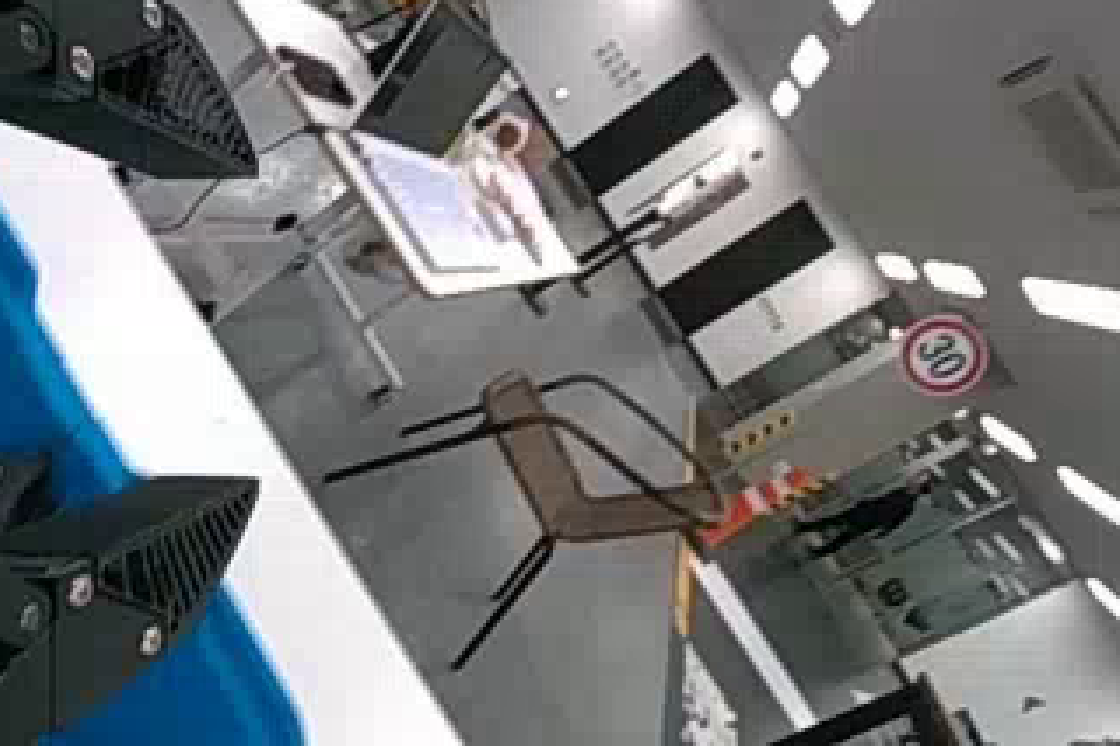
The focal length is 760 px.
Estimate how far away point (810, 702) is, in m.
5.02
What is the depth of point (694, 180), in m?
9.14
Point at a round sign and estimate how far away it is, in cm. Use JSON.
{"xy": [946, 351], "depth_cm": 428.2}
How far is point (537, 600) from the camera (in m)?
2.42
